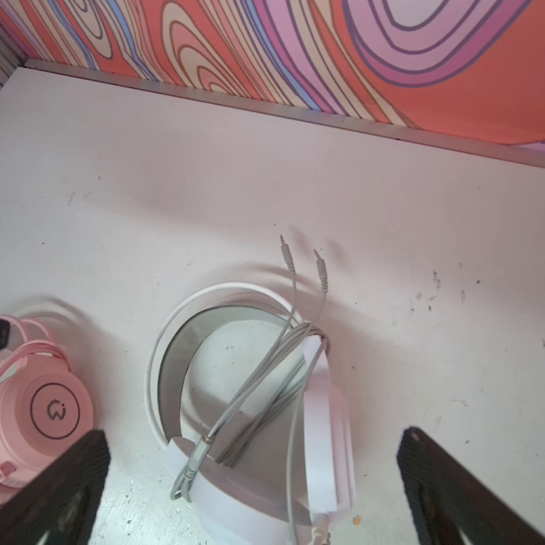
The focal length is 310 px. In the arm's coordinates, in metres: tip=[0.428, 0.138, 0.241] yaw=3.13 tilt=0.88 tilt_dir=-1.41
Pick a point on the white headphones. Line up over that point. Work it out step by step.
White headphones: at (245, 513)
Spot straight below the gripper: (295, 418)
Offset right in the image ≈ -0.029 m
Offset up in the image ≈ -0.050 m
Image right, in the arm's axes = (cos(yaw), sin(yaw)) = (cos(3.13), sin(3.13)) = (-1.000, 0.012)
Image up, in the arm's axes = (-sin(yaw), cos(yaw)) = (-0.012, -1.000)
Move = offset right · image right + offset up · image up = -0.029 · (-1.000, 0.012) + (-0.050) · (-0.012, -1.000) = (0.030, 0.050) m
Goal = tip + move = (0.428, 0.138) + (0.030, 0.050) = (0.458, 0.188) m
Distance to move = √(0.030² + 0.050²) = 0.058 m
Lined up to begin with (within 0.02 m)? 0.058 ≥ 0.02, so no
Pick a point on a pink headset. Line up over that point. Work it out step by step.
Pink headset: at (30, 415)
Spot straight below the gripper: (295, 418)
Offset right in the image ≈ -0.230 m
Offset up in the image ≈ 0.004 m
Image right, in the arm's axes = (cos(yaw), sin(yaw)) = (cos(3.13), sin(3.13)) = (-1.000, 0.012)
Image up, in the arm's axes = (-sin(yaw), cos(yaw)) = (-0.012, -1.000)
Move = offset right · image right + offset up · image up = -0.230 · (-1.000, 0.012) + 0.004 · (-0.012, -1.000) = (0.230, -0.007) m
Goal = tip + move = (0.428, 0.138) + (0.230, -0.007) = (0.658, 0.131) m
Distance to move = √(0.230² + (-0.007)²) = 0.230 m
Lined up to begin with (within 0.02 m)? 0.230 ≥ 0.02, so no
